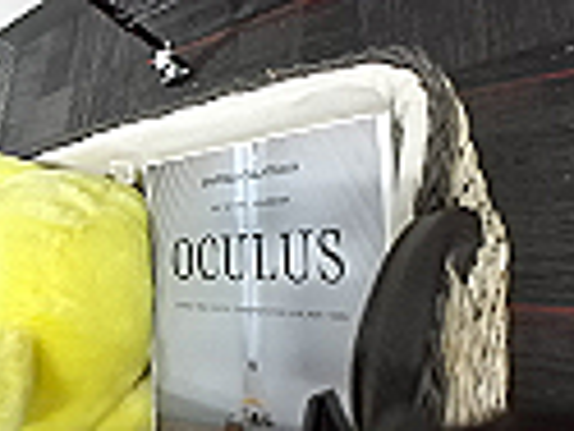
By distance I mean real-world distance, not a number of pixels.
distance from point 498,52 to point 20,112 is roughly 162.1 centimeters
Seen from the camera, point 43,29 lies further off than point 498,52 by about 89.7 centimeters.
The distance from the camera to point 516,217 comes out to 55.4 centimeters.
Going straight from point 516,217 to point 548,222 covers 3.7 centimeters.
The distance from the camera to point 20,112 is 151.1 centimeters.
